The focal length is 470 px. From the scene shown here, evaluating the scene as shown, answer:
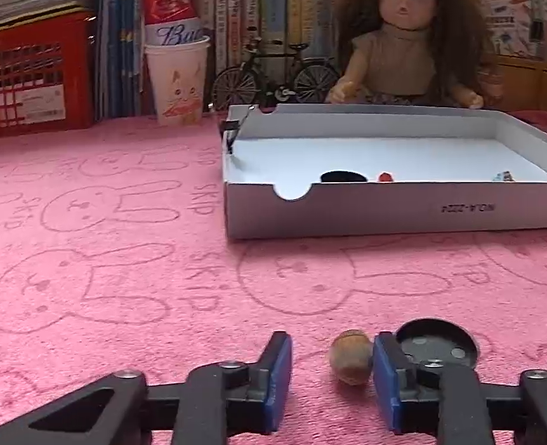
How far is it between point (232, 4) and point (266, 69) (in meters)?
0.10

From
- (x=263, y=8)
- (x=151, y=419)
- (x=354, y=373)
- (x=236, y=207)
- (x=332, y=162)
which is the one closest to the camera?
(x=151, y=419)

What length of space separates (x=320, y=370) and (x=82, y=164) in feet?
1.08

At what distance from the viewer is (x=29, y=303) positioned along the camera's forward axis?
21.8cm

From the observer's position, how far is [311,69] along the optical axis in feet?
1.97

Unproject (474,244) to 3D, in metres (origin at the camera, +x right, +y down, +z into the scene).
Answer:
(0.122, 0.013, 0.271)

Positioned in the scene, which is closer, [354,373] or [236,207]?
[354,373]

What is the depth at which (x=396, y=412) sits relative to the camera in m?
0.10

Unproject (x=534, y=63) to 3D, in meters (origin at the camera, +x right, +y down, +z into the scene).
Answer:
(0.379, -0.239, 0.595)

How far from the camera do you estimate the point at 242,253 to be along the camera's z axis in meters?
0.27

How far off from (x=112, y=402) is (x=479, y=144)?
475mm

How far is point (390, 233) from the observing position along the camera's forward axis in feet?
0.92

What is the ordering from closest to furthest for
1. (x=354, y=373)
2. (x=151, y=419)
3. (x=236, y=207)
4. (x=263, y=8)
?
(x=151, y=419) → (x=354, y=373) → (x=236, y=207) → (x=263, y=8)

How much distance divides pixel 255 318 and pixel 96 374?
7.6 centimetres

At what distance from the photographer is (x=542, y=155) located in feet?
1.33

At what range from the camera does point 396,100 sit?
53.8cm

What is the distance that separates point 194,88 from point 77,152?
6.18 inches

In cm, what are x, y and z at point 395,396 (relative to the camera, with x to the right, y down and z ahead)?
(2.7, 4.0, 10.0)

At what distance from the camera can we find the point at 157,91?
1.730ft

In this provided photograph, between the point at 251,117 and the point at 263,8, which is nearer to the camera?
the point at 251,117

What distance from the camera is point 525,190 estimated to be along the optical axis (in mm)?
274

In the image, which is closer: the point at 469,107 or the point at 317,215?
the point at 317,215

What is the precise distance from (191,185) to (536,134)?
33.4cm
